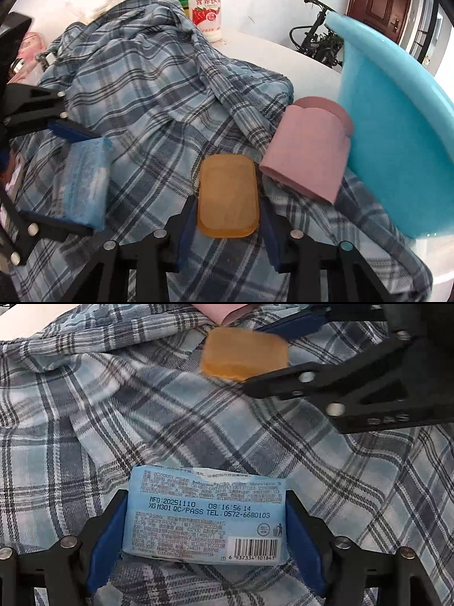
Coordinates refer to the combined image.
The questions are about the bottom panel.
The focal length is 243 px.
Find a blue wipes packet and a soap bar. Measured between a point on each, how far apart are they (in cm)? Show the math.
Blue wipes packet: pixel (206, 514), depth ≈ 9.9 cm
Soap bar: pixel (244, 355), depth ≈ 16.0 cm
Difference in the image plane ≈ 9.2 cm
Depth difference = 16.0 - 9.9 = 6.1 cm
Distance = √(difference in the image plane² + depth difference²) = √(9.2² + 6.1²) = 11.0 cm
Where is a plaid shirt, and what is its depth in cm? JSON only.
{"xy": [20, 431], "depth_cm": 13.9}
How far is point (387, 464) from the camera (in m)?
0.135
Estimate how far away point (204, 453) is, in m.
0.154
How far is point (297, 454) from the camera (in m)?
0.156
